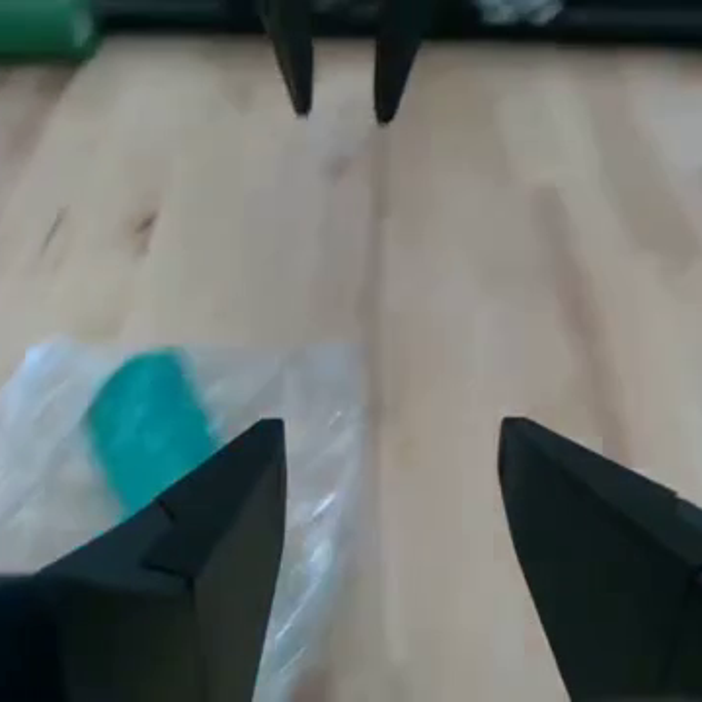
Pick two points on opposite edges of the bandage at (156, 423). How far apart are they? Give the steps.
Real size ≈ 4.5 cm
Opposite edges: (94, 454), (199, 402)
Size in the image = √((199 − 94)² + (454 − 402)²) = 117 px
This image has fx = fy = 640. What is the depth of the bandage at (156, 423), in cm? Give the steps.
Distance from the camera = focal length × real size / size in the image = 640 × 4.5 / 117 = 24.6 cm
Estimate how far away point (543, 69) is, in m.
0.462
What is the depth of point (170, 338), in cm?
30.8
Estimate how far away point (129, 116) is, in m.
0.419
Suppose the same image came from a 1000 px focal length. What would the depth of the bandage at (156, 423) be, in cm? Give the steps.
Distance from the camera = focal length × real size / size in the image = 1000 × 4.5 / 117 = 38.5 cm
